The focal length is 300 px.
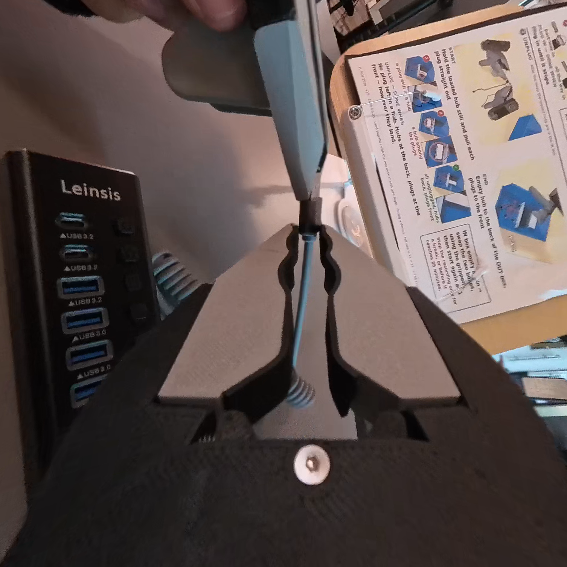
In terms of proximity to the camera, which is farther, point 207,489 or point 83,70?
point 83,70

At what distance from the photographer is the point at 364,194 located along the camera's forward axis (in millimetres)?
283

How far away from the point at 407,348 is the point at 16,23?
0.228 metres

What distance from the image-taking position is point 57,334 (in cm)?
12.4

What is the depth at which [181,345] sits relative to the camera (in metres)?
0.079

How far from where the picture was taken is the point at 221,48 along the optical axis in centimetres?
10.8

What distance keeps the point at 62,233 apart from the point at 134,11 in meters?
0.102

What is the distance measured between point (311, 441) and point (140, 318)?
0.116 metres

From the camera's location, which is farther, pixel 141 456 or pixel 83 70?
pixel 83 70

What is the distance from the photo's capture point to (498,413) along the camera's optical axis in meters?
0.060

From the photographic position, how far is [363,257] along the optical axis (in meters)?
0.106

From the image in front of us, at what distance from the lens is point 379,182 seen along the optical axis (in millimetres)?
281

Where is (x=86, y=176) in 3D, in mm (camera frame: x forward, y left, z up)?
(140, 86, 49)

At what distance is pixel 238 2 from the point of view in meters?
0.094

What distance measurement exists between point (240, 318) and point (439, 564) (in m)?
0.061

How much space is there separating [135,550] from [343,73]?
0.351m

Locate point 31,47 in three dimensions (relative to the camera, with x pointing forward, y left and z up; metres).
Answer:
(0.154, 0.124, 0.119)

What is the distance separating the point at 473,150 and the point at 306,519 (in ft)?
1.122

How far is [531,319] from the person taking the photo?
0.290m

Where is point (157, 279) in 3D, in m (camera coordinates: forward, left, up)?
(0.178, 0.069, 0.004)
